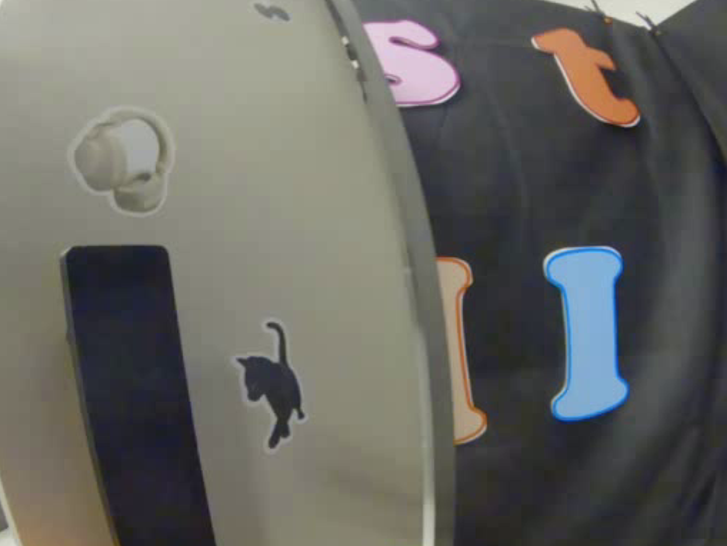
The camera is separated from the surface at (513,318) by 63.1 centimetres.
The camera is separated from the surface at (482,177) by 64.5 centimetres.
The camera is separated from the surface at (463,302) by 63.2 centimetres.
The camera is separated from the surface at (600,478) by 60.8 centimetres.
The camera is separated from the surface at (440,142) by 64.8 centimetres.
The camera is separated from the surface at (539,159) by 65.1 centimetres.
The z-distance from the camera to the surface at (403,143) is 30.5 centimetres.
